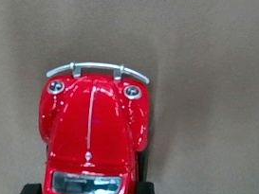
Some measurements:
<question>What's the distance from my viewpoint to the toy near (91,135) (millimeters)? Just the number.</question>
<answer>135</answer>
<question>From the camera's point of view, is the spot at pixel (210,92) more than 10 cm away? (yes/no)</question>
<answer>Yes</answer>
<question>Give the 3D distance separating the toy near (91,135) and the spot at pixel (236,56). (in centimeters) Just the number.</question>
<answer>7.0</answer>
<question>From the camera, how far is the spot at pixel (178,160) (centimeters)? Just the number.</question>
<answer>16.9</answer>
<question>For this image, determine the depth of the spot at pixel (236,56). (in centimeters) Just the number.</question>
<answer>15.6</answer>
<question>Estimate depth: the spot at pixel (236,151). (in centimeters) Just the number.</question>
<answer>16.7</answer>
